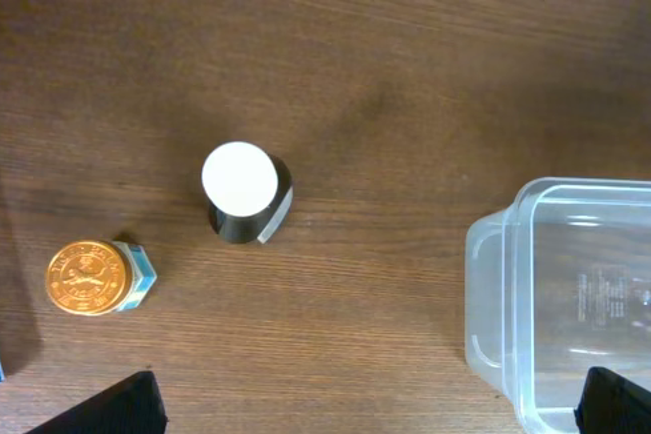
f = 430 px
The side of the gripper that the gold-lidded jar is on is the left.
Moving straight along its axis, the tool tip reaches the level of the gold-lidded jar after 4.7in.
